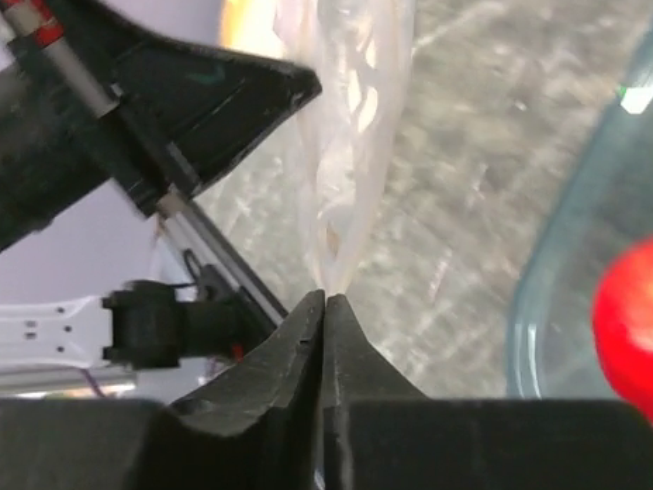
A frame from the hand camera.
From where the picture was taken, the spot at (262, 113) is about 25 cm away.
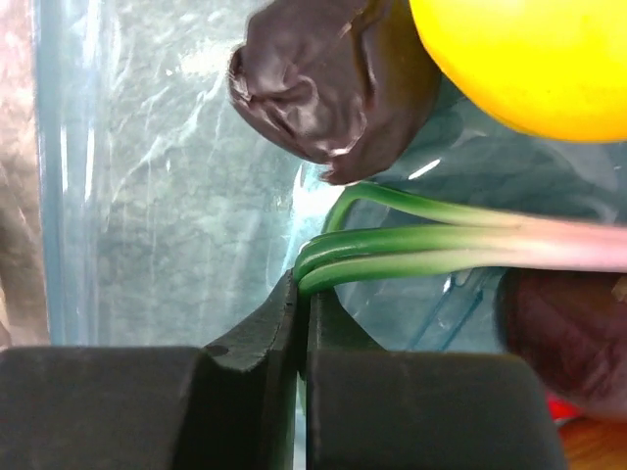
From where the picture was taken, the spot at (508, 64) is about 7 cm away.
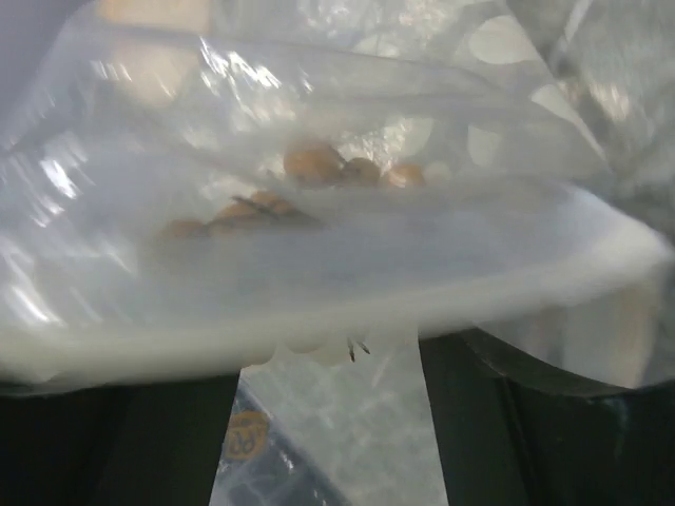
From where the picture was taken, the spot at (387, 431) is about 30 cm away.
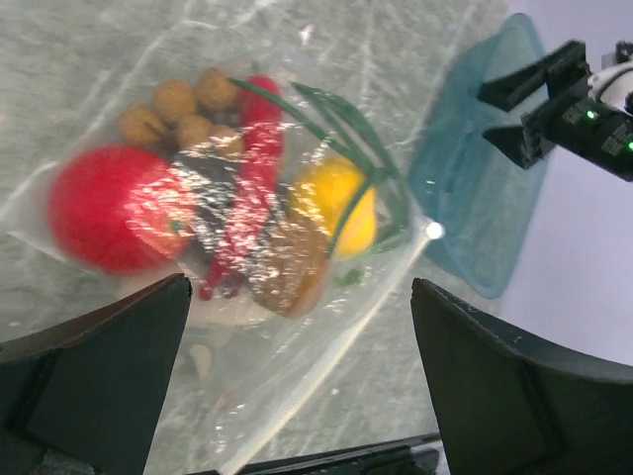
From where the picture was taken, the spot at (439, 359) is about 12 cm away.
